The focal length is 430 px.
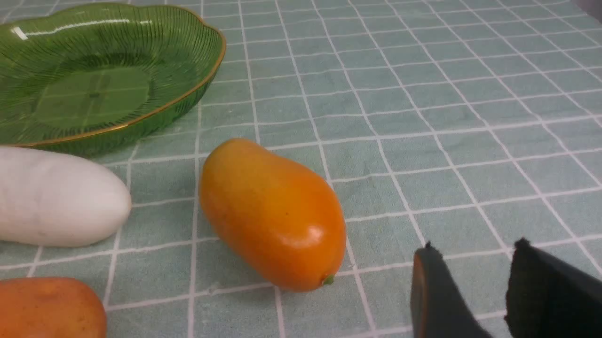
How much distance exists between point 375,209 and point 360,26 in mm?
291

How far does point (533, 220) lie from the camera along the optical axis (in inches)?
11.35

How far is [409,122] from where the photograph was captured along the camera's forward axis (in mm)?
367

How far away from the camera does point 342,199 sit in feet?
0.985

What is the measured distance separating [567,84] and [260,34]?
322 mm

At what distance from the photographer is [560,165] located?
32.9 centimetres

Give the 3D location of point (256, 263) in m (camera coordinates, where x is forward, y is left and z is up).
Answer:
(0.218, 0.028, -0.045)

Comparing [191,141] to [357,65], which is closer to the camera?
[191,141]

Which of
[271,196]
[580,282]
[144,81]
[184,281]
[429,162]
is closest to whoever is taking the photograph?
[580,282]

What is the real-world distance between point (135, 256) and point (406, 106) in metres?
0.255

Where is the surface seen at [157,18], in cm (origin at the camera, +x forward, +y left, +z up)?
(44.4, 15.8, 16.5)

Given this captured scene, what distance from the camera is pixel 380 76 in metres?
0.423

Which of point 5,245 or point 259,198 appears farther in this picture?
point 5,245

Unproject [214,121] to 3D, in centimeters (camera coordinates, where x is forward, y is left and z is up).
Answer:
(36.5, 8.2, 4.7)

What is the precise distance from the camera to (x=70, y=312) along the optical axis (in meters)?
0.187

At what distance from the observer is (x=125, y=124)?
12.19 inches

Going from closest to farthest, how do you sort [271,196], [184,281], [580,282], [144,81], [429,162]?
[580,282] → [271,196] → [184,281] → [429,162] → [144,81]

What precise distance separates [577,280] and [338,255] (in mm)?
133

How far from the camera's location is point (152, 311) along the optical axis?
0.238 meters

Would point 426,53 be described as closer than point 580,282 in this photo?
No

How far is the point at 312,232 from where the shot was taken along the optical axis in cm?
20.7

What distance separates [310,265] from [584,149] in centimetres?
26.7

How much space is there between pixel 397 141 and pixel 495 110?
104 millimetres
